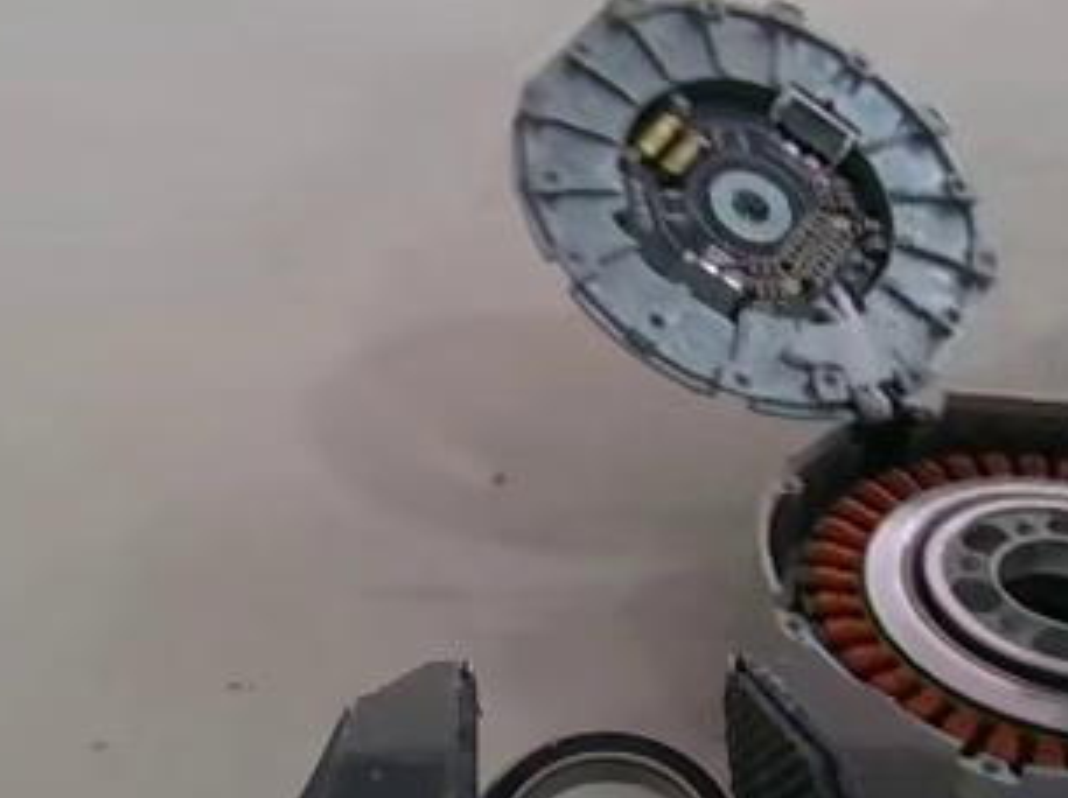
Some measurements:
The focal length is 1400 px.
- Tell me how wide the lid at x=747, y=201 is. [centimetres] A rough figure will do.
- 7 centimetres.
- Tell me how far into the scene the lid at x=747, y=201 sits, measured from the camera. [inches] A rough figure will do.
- 8 inches.
